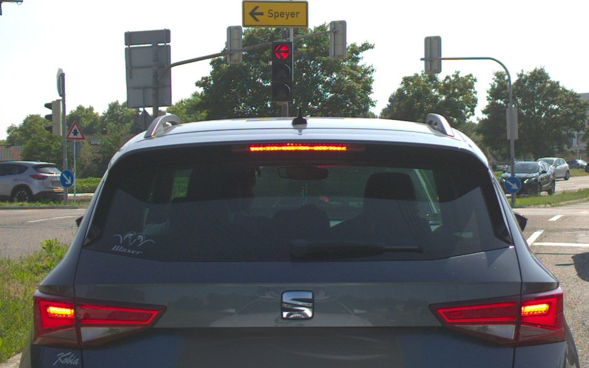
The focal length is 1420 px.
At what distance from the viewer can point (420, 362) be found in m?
4.00

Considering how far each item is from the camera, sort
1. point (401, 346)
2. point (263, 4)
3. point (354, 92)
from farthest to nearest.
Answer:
point (354, 92), point (263, 4), point (401, 346)

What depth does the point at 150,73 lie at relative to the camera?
5294cm

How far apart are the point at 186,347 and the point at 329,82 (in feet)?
209

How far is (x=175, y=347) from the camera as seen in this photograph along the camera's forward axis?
4038mm

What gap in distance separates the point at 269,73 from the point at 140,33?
578 inches

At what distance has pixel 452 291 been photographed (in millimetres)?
4023

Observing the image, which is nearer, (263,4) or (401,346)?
(401,346)

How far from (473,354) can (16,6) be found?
38335mm

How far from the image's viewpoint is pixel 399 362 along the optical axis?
3.93 metres

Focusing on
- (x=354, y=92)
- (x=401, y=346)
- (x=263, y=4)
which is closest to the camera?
(x=401, y=346)

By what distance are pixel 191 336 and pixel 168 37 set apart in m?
49.1

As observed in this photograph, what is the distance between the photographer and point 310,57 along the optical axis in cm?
6767

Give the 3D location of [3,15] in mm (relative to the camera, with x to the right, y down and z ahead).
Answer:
(-8317, -4788, 40677)

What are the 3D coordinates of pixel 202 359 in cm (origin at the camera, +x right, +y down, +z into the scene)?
(-26, 49, 402)

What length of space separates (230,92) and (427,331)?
6482cm

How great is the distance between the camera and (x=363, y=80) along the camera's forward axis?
224ft

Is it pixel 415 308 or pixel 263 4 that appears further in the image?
pixel 263 4

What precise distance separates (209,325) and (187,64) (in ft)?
158

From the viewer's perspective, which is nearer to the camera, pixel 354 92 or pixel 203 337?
pixel 203 337

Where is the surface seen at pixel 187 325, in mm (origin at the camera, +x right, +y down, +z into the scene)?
(-303, 397, 4017)

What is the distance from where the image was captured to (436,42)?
5118 centimetres

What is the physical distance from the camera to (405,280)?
4029mm
